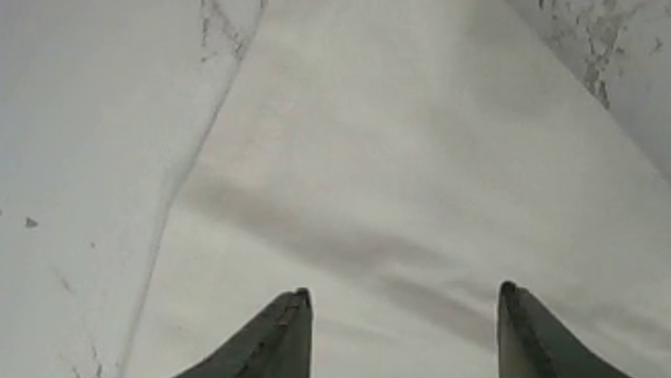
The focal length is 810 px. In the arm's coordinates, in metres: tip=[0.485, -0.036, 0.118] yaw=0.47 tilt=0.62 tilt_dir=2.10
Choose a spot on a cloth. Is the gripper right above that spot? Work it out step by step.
Cloth: at (405, 159)
Spot straight below the gripper: (420, 182)
Error right in the picture ≈ -0.005 m
Error up in the picture ≈ 0.007 m
Picture right, in the arm's axes = (cos(yaw), sin(yaw)) = (cos(0.47), sin(0.47)) = (0.892, 0.453)
Picture up, in the arm's axes = (-sin(yaw), cos(yaw)) = (-0.453, 0.892)
Move = error right · picture right + error up · picture up = -0.005 · (0.892, 0.453) + 0.007 · (-0.453, 0.892) = (-0.008, 0.004) m
New position = tip + move = (0.485, -0.036) + (-0.008, 0.004) = (0.477, -0.032) m
Length of the move = √((-0.008)² + 0.004²) = 0.009 m
Lined up (within 0.02 m)? 0.009 < 0.02, so yes
